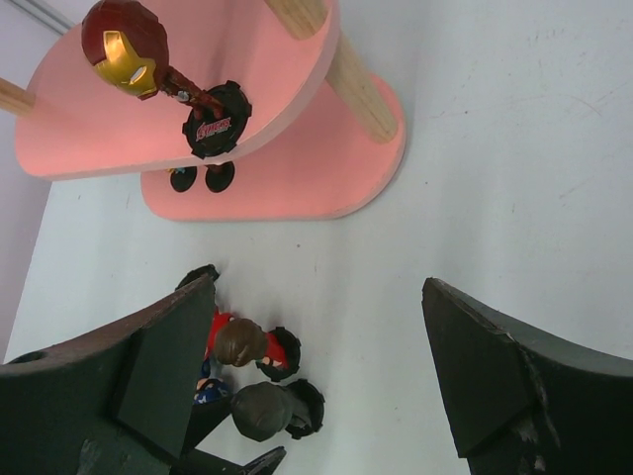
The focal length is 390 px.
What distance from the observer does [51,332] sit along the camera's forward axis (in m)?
0.63

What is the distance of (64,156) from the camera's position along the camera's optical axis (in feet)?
1.20

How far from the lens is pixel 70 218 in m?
0.68

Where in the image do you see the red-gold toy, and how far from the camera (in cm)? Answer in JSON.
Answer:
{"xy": [124, 45], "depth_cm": 19.8}

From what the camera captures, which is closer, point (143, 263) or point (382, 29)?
point (382, 29)

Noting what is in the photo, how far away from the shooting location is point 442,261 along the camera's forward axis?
37.3 cm

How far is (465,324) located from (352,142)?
336 mm

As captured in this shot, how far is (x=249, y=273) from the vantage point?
0.47 m

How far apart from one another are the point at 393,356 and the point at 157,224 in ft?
1.29

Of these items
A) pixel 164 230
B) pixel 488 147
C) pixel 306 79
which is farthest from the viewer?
pixel 164 230

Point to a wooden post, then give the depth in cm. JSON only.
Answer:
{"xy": [358, 91], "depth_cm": 31.8}

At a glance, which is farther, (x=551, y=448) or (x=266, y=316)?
(x=266, y=316)

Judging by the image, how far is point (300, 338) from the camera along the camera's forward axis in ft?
1.39

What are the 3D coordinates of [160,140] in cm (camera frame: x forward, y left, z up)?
(30.3, 12.6, 7.9)

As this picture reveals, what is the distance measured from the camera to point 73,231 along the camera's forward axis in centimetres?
66.9

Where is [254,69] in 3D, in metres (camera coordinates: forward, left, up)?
(0.271, 0.047, 0.120)

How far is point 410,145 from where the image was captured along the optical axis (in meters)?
0.41

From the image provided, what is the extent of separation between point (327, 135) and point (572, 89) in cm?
23.9

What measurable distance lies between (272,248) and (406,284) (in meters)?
0.17
